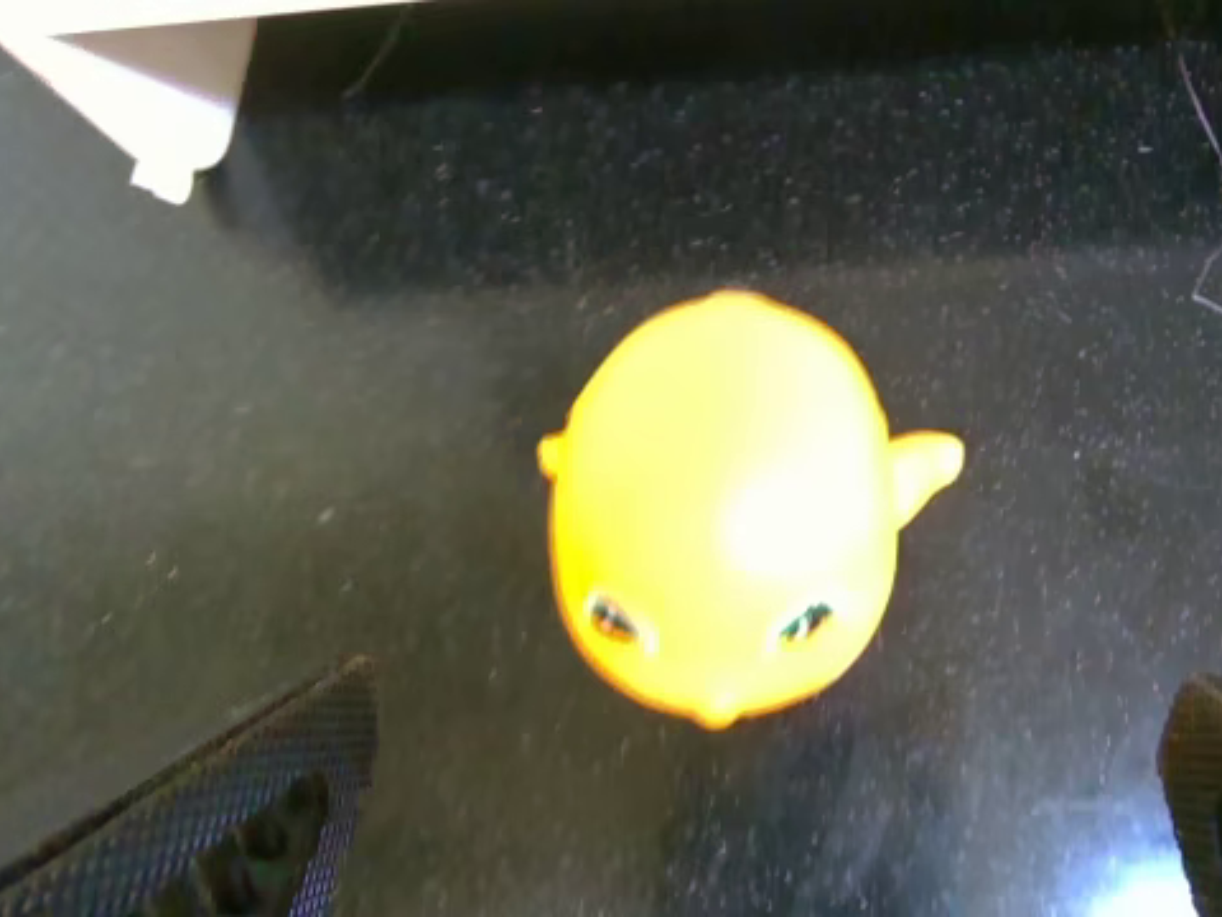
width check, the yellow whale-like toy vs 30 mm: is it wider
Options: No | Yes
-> Yes
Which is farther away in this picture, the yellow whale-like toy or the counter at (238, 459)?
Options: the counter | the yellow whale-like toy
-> the counter
